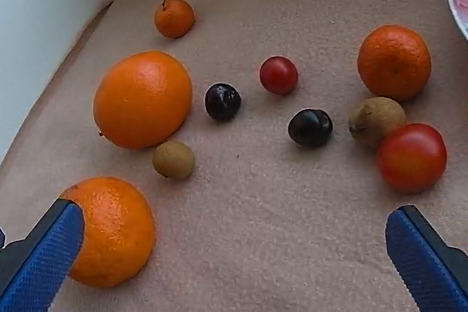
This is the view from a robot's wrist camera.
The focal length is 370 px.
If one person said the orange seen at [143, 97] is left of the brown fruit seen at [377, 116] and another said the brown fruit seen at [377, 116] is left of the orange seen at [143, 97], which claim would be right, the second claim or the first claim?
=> the first claim
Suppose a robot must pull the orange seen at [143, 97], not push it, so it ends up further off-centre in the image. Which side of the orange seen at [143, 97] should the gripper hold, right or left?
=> left
